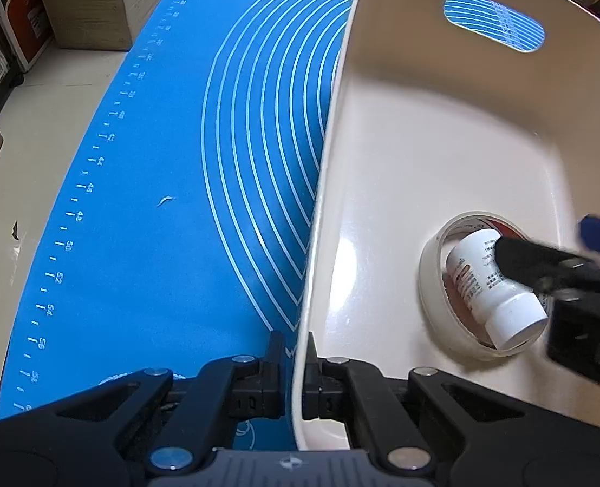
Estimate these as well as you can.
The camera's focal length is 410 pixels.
> The spot at pixel (x=208, y=111) or the spot at pixel (x=309, y=372), farther from camera?
The spot at pixel (x=208, y=111).
> Depth of the spot at pixel (x=548, y=27) from the viewer?
About 21.7 cm.
> the depth at the spot at pixel (x=119, y=83)?
About 25.9 cm.
